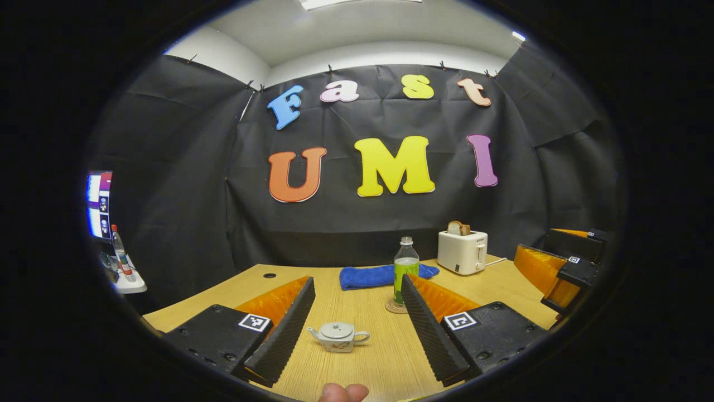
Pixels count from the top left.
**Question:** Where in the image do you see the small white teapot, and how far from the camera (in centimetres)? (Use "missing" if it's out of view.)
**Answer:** (338, 338), 19.3 centimetres

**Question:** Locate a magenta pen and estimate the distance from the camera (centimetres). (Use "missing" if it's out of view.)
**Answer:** missing

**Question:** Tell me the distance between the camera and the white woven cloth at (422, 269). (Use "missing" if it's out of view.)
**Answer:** missing

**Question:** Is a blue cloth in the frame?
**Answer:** Yes.

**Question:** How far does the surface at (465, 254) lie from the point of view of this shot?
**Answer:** 46.9 centimetres.

